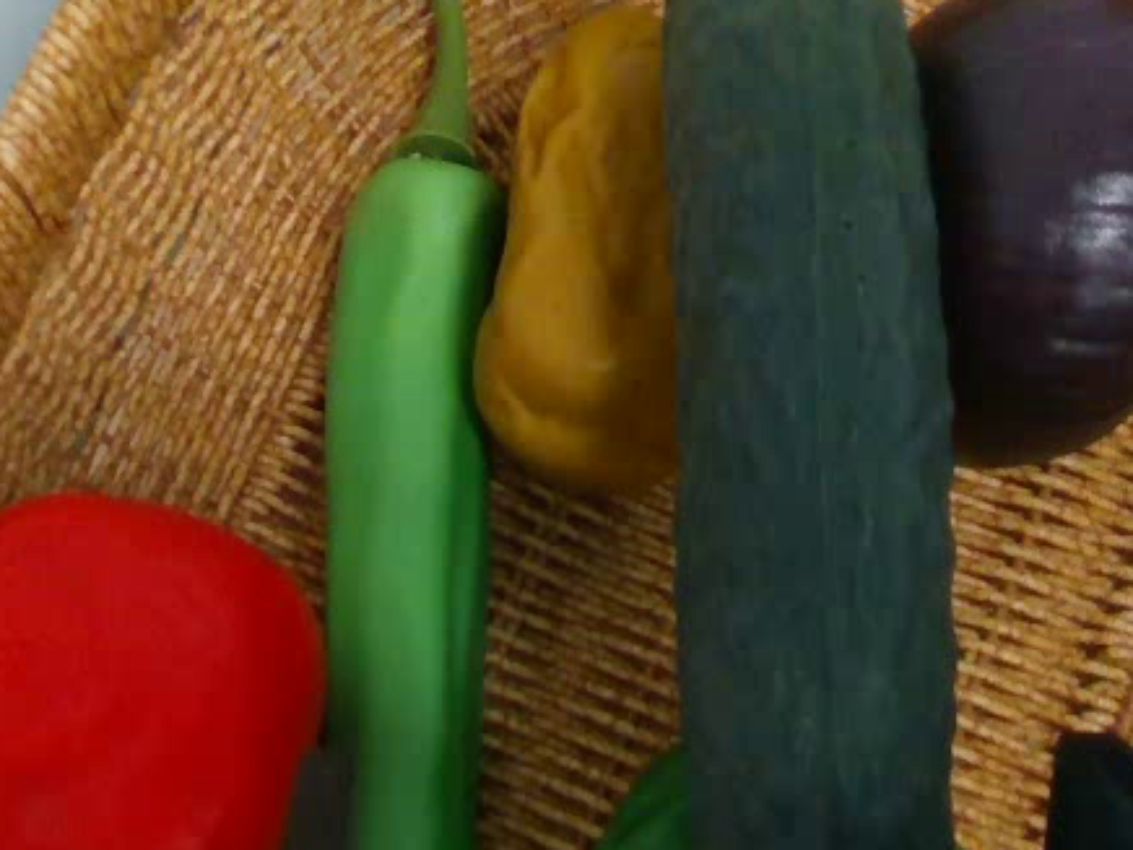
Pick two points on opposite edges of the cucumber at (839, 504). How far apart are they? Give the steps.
Actual size ≈ 3.6 cm
Edges: (680, 508), (947, 502)
Apparent size = √((947 - 680)² + (508 - 502)²) = 267 px
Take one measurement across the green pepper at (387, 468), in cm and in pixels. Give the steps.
Actual size ≈ 2.9 cm
Edges: (329, 467), (487, 472)
Apparent size = √((487 - 329)² + (472 - 467)²) = 158 px
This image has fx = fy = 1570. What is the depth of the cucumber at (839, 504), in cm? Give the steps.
Distance from the camera = focal length × actual size / apparent size = 1570 × 3.6 / 267 = 21.2 cm
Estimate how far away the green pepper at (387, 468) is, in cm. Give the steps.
Distance from the camera = focal length × actual size / apparent size = 1570 × 2.9 / 158 = 28.8 cm
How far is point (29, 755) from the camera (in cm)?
23.9
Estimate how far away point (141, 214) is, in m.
0.300
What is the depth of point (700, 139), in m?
0.237
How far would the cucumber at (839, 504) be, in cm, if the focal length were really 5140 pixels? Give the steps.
Distance from the camera = focal length × actual size / apparent size = 5140 × 3.6 / 267 = 69.3 cm
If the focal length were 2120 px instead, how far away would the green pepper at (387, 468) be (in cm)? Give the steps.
Distance from the camera = focal length × actual size / apparent size = 2120 × 2.9 / 158 = 38.9 cm
